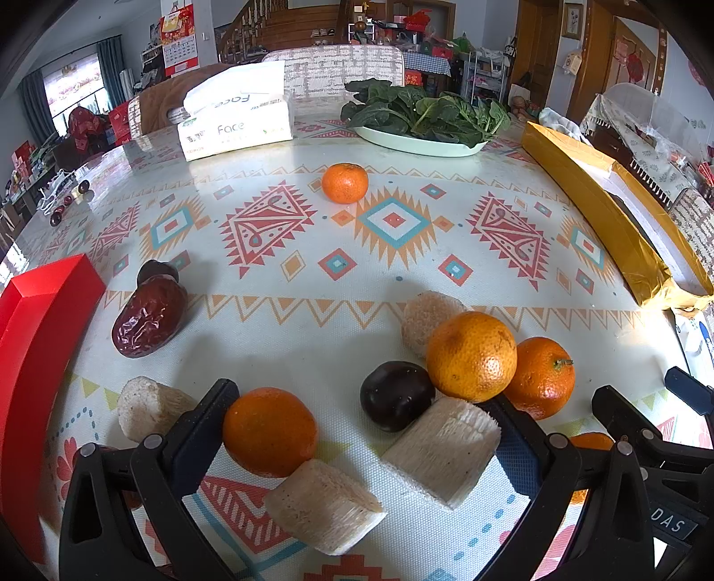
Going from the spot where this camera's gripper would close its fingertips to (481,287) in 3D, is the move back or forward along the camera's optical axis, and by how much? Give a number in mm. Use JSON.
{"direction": "forward", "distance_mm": 21}

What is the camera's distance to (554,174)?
251 mm

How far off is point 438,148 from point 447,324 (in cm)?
22.3

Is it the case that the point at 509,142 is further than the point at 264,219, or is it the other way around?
the point at 509,142

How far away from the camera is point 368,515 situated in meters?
0.062

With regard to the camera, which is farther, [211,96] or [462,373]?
[211,96]

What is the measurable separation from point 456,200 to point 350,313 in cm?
14.1

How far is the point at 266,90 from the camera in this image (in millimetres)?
247

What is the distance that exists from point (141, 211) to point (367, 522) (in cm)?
32.0

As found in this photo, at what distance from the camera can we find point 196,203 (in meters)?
0.209

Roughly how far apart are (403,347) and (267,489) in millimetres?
90

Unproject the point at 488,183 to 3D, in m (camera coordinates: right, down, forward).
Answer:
(0.130, -0.116, 0.229)

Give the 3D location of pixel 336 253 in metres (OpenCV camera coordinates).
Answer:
(-0.012, -0.030, 0.167)

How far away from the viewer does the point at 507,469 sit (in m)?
0.071

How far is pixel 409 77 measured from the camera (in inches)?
58.75

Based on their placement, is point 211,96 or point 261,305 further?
point 211,96

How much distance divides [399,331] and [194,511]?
0.437 ft

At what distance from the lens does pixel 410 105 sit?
237mm

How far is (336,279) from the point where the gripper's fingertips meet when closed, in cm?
5.4

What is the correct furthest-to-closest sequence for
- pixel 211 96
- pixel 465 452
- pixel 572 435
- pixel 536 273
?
pixel 211 96, pixel 536 273, pixel 572 435, pixel 465 452

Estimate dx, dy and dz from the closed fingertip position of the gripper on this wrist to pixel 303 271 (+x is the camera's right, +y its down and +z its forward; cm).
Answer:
(-3.1, -5.2, 2.7)

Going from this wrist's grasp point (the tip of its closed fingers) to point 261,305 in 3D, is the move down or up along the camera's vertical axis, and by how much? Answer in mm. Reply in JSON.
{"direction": "up", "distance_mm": 33}

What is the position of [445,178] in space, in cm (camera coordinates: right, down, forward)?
(8.3, -11.4, 22.8)

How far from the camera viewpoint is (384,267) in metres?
0.160

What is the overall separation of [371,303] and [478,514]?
117mm

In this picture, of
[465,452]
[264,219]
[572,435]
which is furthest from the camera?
[264,219]

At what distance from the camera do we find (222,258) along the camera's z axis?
166mm
